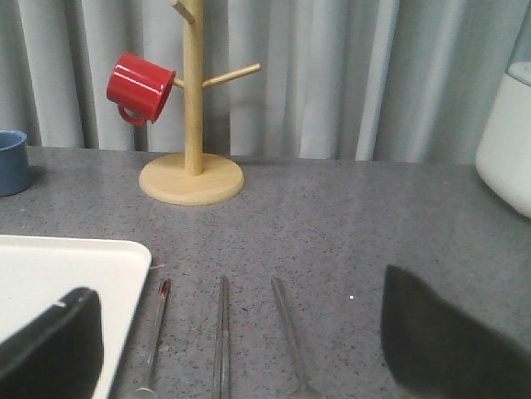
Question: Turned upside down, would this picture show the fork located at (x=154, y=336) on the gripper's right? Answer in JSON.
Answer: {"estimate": "yes"}

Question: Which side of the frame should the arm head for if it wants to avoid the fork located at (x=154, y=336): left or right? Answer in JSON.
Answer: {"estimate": "right"}

